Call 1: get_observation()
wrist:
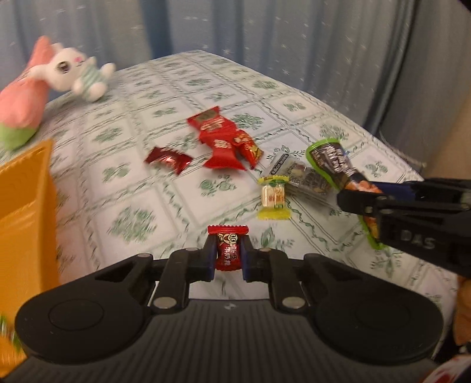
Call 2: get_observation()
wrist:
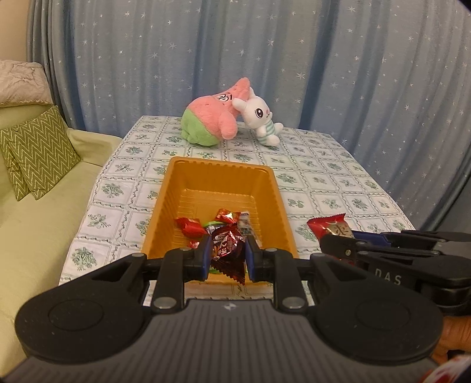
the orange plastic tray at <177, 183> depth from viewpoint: 0.424 m
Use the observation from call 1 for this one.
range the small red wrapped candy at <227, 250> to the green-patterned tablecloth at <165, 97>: 0.328 m
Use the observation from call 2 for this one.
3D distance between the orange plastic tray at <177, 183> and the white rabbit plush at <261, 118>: 0.325 m
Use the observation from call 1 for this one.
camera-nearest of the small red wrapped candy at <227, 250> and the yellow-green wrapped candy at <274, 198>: the small red wrapped candy
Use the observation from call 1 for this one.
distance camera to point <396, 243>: 0.094 m
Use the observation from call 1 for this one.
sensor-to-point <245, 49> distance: 0.694 m
